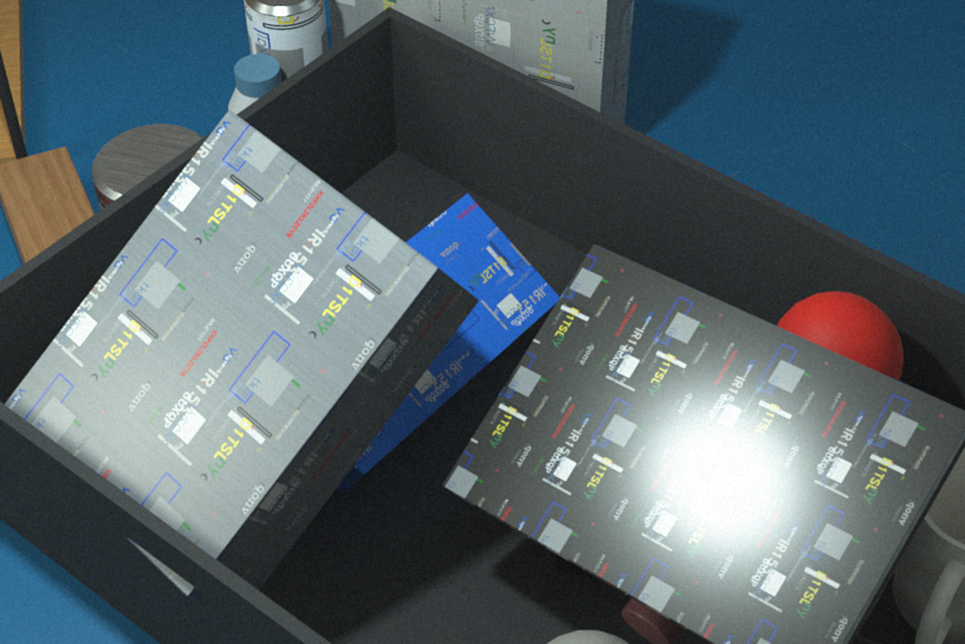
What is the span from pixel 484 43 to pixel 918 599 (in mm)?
485

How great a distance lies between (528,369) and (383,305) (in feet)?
0.340

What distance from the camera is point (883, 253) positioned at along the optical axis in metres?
1.143

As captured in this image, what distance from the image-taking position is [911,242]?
115.0cm

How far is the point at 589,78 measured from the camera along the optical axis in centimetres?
113.5

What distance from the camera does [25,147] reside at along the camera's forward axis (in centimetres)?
118.3

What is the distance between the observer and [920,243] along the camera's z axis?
3.770 feet

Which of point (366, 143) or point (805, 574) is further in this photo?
point (366, 143)

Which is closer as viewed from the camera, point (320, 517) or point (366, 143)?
point (320, 517)

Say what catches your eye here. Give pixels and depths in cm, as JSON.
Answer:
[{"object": "box", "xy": [242, 351], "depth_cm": 87.1}]

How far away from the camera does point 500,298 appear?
1.022 metres

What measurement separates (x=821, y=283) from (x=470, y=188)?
0.281 meters

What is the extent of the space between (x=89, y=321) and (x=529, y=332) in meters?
0.301

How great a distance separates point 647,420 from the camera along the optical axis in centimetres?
87.3

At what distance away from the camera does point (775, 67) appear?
1281 mm

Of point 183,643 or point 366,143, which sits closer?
point 183,643

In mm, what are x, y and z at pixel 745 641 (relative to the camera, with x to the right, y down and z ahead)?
(125, 152, 806)

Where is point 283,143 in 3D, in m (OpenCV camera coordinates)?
(-0.130, -0.116, 1.097)
